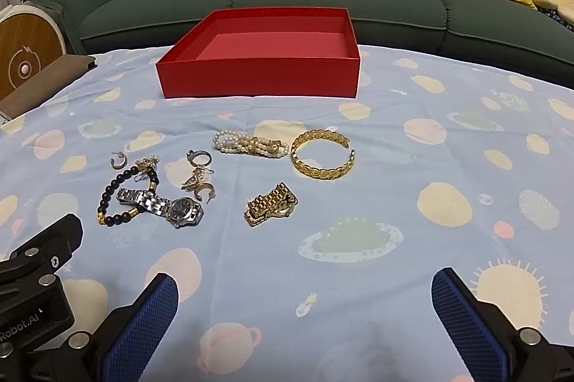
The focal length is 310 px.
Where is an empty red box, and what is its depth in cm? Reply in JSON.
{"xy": [259, 75], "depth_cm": 33.5}
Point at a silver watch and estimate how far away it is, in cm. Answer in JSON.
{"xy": [165, 207], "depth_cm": 23.5}
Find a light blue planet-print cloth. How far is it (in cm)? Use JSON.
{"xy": [480, 207], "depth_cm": 23.3}
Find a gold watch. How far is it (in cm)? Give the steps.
Location: (272, 203)
Endpoints: (247, 221), (293, 194)
Size in pixels = √((293 − 247)² + (221 − 194)²) = 53 px
Real size ≈ 4.2 cm
Distance = focal length × real size / size in pixels = 310 × 4.2 / 53 = 24.6 cm
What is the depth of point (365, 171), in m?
0.266
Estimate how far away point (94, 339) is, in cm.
6.2
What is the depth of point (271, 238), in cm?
21.9
